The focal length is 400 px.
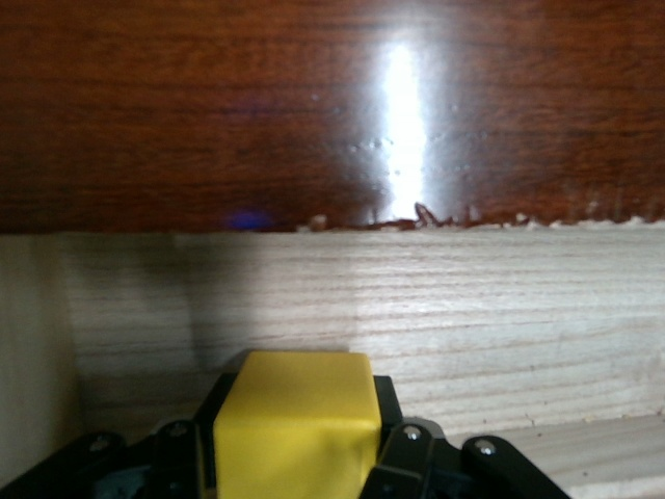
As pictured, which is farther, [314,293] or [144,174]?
[314,293]

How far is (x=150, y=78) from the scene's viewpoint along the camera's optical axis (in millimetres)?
73

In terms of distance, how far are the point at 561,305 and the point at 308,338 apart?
0.122 meters

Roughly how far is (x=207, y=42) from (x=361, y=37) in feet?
0.095

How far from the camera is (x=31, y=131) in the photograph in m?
0.072

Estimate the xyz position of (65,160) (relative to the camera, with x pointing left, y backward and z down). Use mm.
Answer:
(49, -73, -17)

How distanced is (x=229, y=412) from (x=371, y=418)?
4.3cm

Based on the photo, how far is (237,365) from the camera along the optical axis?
17.3 centimetres

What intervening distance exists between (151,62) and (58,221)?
0.112ft

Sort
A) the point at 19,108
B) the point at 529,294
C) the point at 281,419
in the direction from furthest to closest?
the point at 529,294
the point at 281,419
the point at 19,108

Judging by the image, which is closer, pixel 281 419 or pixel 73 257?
pixel 281 419

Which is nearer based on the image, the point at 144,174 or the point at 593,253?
the point at 144,174

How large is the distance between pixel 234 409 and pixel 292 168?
0.081 m

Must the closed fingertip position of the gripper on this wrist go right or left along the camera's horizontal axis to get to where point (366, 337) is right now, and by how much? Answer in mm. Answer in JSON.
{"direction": "right", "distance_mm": 25}

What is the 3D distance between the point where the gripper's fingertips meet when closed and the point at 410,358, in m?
0.051

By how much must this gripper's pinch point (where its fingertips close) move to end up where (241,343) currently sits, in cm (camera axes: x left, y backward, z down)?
(2.9, -0.8, -2.0)

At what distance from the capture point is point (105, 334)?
163mm

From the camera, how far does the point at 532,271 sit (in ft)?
0.614

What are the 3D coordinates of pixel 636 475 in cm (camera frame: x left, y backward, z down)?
(-12.9, -17.1, 9.6)

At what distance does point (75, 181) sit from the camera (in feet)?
0.242

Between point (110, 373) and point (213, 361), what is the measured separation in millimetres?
42

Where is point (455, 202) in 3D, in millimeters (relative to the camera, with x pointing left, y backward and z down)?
(-25, -84, -10)

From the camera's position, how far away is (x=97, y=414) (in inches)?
6.58

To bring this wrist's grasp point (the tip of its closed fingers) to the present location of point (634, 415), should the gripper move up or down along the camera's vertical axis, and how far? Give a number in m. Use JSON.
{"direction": "down", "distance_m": 0.026}

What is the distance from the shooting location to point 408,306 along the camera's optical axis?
181mm

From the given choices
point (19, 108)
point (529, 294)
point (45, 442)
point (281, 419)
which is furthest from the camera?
point (529, 294)

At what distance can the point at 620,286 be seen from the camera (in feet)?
0.641
